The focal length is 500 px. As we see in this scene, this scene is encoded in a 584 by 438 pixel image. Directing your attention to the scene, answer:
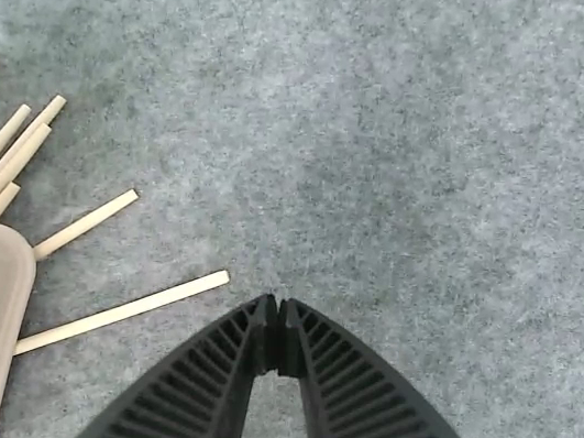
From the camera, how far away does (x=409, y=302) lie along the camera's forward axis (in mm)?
192

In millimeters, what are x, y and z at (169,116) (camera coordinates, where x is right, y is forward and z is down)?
(-52, 213, -44)

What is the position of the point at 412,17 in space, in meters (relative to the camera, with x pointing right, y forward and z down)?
(0.050, 0.209, -0.084)

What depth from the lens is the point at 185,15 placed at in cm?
21.9

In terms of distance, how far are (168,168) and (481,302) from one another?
13.6cm

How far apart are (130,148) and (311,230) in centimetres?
8.5

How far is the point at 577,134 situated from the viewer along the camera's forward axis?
0.195 m

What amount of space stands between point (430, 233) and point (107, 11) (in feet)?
0.554

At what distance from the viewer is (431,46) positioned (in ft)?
0.678

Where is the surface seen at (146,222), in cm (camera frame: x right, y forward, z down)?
(-6.0, 20.7, 0.2)

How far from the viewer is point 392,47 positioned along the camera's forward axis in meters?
0.208

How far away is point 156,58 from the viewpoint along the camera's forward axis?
0.713ft

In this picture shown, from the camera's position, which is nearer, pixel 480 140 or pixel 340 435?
pixel 340 435

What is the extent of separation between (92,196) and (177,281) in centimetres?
5.1

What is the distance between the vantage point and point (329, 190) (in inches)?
7.95

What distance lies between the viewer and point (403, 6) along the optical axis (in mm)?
210

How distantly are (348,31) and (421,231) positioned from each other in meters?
0.089

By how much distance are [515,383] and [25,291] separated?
19.2cm

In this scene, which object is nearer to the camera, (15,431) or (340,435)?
(340,435)

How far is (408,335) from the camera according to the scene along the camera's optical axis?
7.49 inches

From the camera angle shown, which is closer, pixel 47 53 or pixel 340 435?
pixel 340 435
